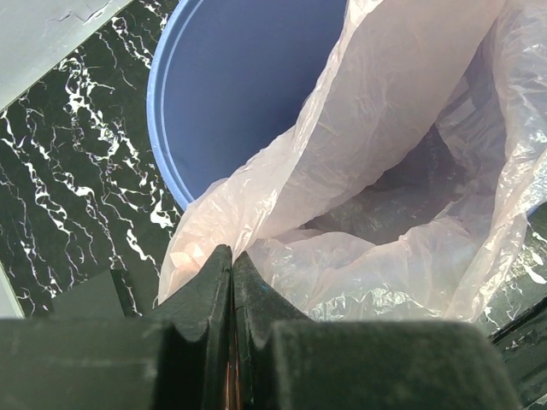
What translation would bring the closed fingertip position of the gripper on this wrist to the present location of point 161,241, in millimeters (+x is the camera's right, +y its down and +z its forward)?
(-140, 32, 357)

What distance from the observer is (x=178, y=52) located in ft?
0.830

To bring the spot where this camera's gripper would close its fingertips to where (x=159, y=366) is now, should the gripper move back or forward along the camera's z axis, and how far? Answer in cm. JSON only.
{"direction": "back", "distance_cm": 11.6}

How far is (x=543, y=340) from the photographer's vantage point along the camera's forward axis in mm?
417

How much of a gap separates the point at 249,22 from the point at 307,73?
11.5 cm

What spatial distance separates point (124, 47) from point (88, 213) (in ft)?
0.916

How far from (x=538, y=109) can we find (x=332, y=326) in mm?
151

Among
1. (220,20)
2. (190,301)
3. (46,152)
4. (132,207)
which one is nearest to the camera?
(190,301)

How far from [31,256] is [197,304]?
0.573 m

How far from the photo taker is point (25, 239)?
0.540 metres

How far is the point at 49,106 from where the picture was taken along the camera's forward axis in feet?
1.923

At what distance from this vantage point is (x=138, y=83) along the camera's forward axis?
0.567 metres

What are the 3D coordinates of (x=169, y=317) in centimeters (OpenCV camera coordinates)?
(-2.2, 2.4, 7.7)

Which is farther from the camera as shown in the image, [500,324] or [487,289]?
[500,324]

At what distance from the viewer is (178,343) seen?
0.039 m

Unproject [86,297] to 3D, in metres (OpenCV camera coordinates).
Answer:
(-0.254, 0.126, 0.478)

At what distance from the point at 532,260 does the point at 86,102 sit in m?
0.649

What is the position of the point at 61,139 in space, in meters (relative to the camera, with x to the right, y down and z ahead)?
(-0.343, -0.106, 0.568)

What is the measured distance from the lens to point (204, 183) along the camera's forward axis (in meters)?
0.258

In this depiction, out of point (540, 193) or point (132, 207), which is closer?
point (540, 193)

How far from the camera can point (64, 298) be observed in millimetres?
483

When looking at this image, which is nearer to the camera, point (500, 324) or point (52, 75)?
point (500, 324)

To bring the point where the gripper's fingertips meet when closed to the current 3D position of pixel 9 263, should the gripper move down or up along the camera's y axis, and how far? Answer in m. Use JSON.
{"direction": "down", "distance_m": 0.073}

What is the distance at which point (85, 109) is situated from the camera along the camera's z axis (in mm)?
572

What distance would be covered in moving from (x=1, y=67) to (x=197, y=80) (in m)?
0.511

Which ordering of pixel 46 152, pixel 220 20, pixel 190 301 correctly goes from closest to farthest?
pixel 190 301 < pixel 220 20 < pixel 46 152

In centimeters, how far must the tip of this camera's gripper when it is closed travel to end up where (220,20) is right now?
20.2
